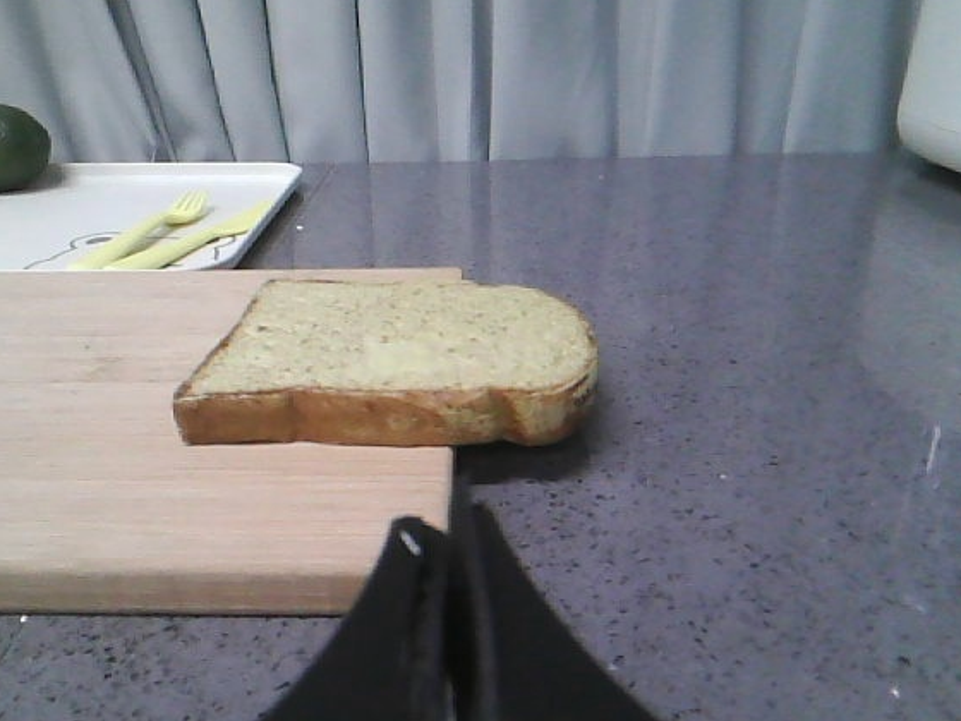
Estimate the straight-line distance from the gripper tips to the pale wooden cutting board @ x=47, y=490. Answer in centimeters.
approx. 19.1 centimeters
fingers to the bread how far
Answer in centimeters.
approx. 18.2 centimeters
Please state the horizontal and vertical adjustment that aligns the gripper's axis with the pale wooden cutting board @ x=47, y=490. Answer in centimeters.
left by 12.2 centimeters / down by 6.3 centimeters
